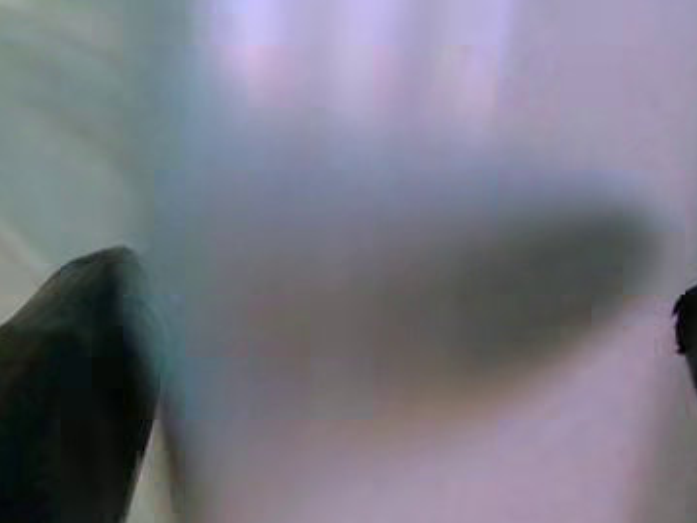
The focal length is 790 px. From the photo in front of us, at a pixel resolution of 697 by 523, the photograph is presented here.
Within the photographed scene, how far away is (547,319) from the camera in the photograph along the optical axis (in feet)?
0.371

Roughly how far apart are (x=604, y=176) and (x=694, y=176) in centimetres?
1.2

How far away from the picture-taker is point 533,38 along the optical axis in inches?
4.04

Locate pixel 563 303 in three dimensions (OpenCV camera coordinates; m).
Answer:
(0.031, 0.006, 0.112)

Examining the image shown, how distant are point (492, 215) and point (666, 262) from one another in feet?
0.080

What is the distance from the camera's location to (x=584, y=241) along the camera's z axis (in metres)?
0.108

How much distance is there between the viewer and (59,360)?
72 millimetres

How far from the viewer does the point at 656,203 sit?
104mm

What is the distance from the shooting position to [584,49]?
102 millimetres

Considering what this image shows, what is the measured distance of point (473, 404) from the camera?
122 mm

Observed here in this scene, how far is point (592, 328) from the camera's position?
11.2 centimetres

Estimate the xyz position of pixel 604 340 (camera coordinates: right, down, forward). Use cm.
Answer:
(3.7, 1.1, 11.2)

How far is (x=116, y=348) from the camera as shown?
81mm

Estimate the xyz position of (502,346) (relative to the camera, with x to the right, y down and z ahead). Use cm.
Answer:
(2.3, 1.3, 11.6)
